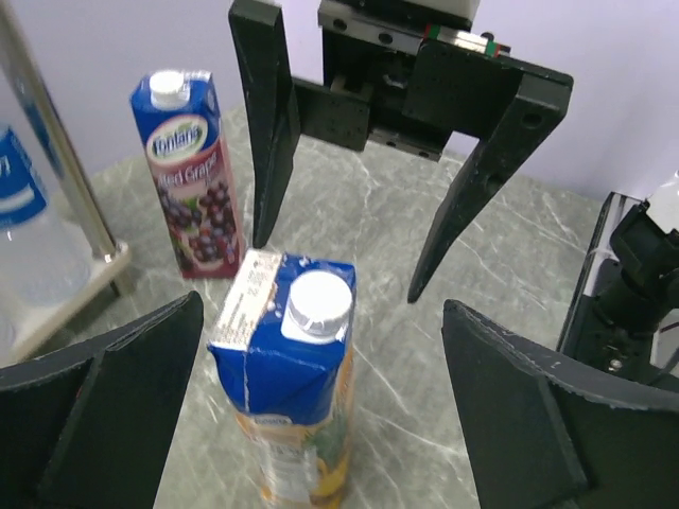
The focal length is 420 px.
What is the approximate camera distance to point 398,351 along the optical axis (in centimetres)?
45.1

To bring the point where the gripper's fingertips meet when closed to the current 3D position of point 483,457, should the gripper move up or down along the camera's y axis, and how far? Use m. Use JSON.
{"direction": "down", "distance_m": 0.034}

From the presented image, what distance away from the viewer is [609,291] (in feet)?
1.55

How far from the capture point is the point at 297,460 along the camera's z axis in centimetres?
25.0

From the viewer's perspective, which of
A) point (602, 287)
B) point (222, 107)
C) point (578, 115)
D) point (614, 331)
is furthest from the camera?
point (222, 107)

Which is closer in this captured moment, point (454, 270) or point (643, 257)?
point (643, 257)

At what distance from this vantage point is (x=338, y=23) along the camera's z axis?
0.573 feet

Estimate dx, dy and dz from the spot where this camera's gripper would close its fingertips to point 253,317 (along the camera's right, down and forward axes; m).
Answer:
(-0.033, 0.010, 0.043)

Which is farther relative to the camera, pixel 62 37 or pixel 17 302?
pixel 62 37

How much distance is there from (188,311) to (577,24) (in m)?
0.70

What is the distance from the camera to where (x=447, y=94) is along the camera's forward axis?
18.1cm

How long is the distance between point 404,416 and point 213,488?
18.2cm

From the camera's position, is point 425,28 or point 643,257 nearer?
point 425,28

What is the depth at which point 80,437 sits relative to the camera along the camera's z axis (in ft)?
0.27

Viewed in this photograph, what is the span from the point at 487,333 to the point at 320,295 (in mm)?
97

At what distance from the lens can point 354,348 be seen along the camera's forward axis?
0.45 metres

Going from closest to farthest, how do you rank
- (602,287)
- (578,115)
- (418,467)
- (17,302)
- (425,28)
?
(425,28) < (418,467) < (17,302) < (602,287) < (578,115)

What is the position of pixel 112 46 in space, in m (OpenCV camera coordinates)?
(-0.334, -0.314, 0.610)

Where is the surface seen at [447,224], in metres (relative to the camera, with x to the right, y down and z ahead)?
(0.053, -0.016, 0.201)

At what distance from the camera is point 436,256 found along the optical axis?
0.21 meters

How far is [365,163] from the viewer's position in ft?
2.36

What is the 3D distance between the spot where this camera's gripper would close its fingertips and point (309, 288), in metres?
0.04

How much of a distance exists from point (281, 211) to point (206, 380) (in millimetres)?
280

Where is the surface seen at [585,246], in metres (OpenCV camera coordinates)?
(0.354, -0.015, 0.590)

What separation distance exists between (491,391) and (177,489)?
340mm

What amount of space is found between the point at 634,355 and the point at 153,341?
50.9 cm

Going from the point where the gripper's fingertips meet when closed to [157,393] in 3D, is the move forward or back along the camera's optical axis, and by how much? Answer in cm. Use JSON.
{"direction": "back", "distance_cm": 3.5}
